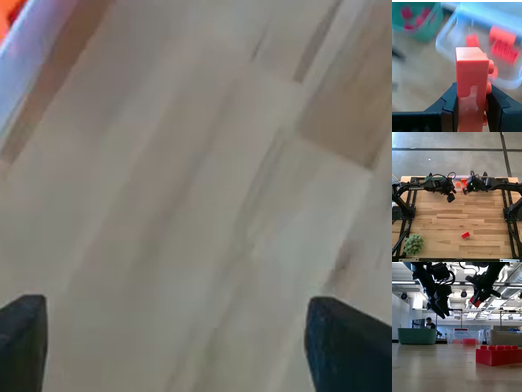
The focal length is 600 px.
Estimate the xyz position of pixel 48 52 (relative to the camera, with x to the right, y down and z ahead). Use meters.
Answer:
(-0.063, -0.061, 0.249)

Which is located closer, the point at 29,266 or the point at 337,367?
the point at 337,367

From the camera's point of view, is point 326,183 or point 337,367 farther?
point 326,183

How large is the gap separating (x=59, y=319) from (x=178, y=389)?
0.053 m

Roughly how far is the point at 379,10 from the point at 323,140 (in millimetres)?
70

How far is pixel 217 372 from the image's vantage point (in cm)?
22.8

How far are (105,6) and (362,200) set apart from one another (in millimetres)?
138

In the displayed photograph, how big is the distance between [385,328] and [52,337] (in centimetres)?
15.6

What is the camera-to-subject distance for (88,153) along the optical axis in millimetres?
242

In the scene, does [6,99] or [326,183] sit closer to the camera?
[6,99]

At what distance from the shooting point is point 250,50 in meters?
0.265

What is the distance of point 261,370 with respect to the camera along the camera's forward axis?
0.230m

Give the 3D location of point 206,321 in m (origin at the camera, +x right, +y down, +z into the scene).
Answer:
(0.003, 0.049, 0.232)

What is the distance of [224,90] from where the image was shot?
0.258 m

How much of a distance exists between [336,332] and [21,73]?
17.4cm

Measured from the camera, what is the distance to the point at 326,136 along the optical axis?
10.24 inches

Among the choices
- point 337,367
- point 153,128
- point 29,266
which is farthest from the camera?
point 153,128

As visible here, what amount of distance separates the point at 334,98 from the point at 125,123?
3.59 inches

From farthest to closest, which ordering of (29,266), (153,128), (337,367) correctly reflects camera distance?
1. (153,128)
2. (29,266)
3. (337,367)

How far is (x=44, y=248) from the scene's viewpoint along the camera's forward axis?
0.752 ft

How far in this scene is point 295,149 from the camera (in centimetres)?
25.6

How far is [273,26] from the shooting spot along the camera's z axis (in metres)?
0.270

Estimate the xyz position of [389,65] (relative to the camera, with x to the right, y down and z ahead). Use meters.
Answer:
(0.084, -0.057, 0.274)
